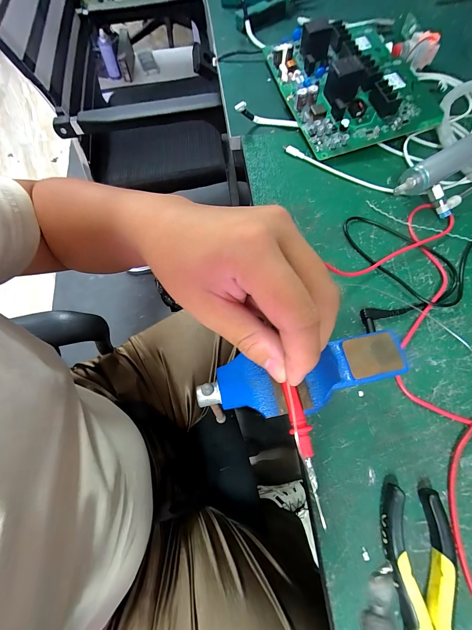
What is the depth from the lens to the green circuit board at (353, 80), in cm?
39.4
